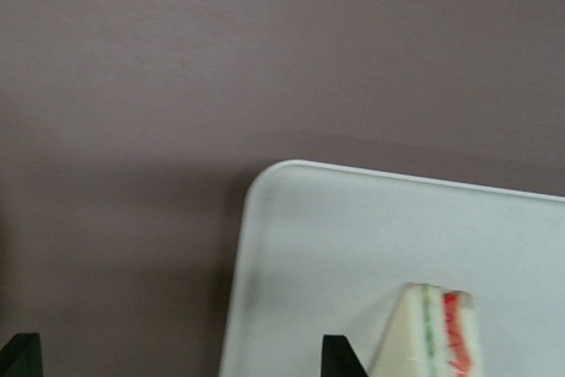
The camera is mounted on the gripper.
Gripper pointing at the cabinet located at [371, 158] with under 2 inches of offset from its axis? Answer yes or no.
There isn't a cabinet in this view.
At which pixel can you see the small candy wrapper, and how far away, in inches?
I can't answer that: there isn't a small candy wrapper in the photo.
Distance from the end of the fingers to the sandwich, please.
I'd put it at 9.3 inches.
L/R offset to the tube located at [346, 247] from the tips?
I can't tell, because I don't see any tube.
